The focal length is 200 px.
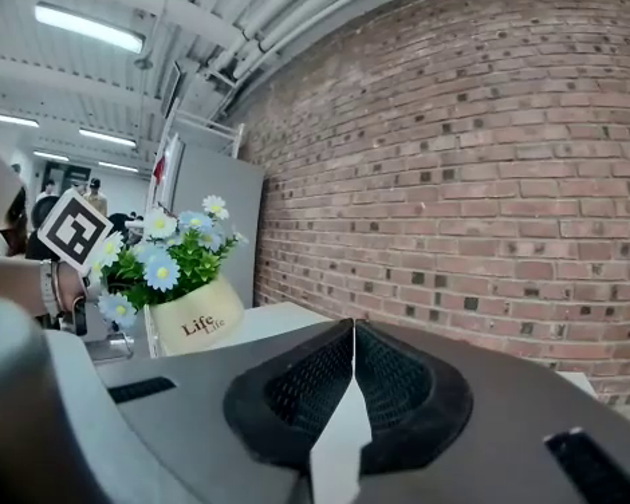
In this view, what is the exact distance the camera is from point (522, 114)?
1.070ft

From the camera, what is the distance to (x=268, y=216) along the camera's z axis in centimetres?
128.5

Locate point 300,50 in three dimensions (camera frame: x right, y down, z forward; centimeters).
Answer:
(-19.1, -155.5, 115.6)

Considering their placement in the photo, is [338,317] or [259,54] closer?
[338,317]

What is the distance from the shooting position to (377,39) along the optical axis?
2.226 ft

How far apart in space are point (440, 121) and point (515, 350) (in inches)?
31.16

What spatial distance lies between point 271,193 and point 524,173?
127.5cm

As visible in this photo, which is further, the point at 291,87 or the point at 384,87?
the point at 291,87

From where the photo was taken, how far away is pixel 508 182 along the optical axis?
0.396 m

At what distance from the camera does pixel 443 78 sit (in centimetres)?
49.2

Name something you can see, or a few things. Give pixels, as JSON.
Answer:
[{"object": "pot", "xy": [197, 318]}]

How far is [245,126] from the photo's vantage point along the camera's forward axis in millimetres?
1690

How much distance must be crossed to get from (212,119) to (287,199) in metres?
2.090

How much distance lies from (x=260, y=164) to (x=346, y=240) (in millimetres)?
972

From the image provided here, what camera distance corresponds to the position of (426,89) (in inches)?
21.39

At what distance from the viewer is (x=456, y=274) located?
1.734 feet

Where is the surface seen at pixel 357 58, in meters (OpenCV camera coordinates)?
(0.178, -1.023, 0.775)

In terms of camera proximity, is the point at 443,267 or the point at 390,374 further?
the point at 443,267
